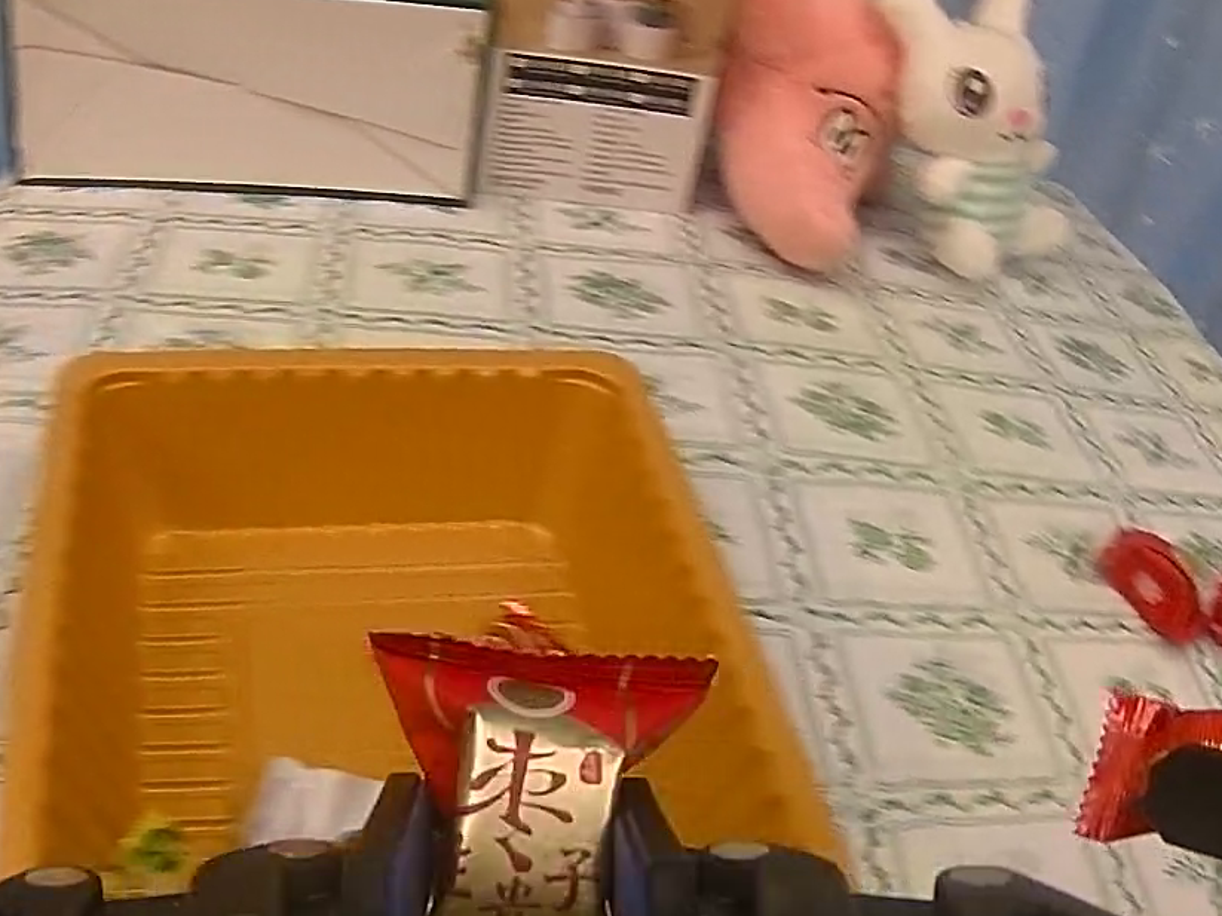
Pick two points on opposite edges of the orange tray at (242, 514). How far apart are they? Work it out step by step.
Actual size: about 21.5 cm
Edges: (19, 612), (736, 601)
Size in the image = sqrt((736 - 19)^2 + (612 - 601)^2) = 717 px
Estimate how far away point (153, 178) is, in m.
0.596
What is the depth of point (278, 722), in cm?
35.9
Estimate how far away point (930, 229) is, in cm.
65.5
